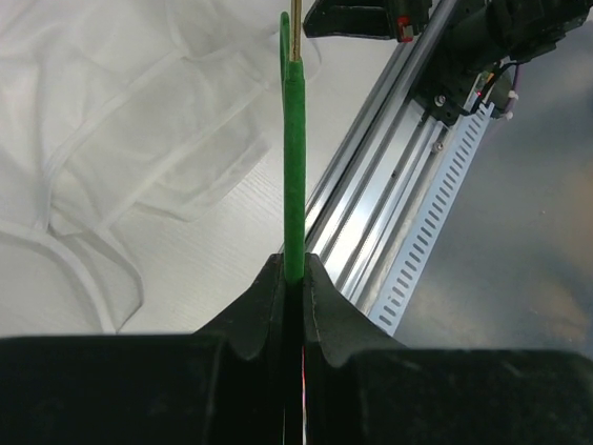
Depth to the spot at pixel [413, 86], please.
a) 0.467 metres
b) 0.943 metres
a) 0.467 metres

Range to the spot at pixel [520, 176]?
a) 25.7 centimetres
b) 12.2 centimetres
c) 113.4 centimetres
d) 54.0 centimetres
d) 54.0 centimetres

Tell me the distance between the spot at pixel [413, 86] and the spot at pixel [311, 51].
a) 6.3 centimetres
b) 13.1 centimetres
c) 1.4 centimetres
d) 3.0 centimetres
b) 13.1 centimetres

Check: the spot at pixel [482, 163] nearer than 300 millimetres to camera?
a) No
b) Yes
a) No

